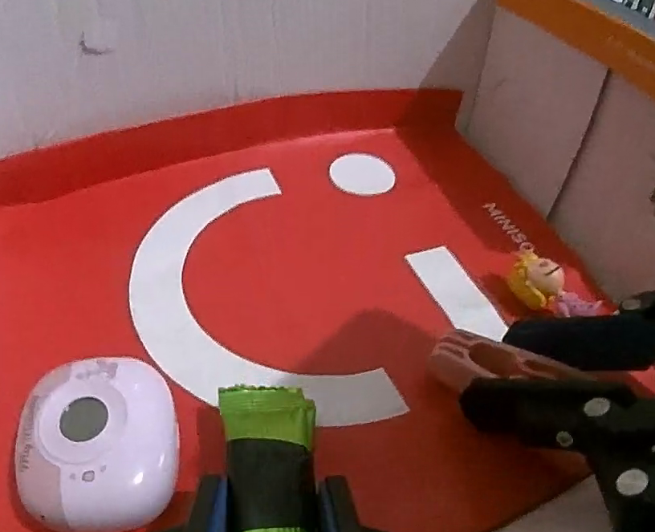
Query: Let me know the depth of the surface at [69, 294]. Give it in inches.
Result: 6.7 in
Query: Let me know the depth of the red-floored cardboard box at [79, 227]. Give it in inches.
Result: 7.7 in
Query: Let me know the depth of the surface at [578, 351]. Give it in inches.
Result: 5.7 in
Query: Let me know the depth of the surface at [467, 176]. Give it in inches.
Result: 9.9 in
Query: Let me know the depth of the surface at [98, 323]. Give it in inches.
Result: 6.4 in
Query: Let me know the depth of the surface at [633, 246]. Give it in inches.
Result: 7.6 in
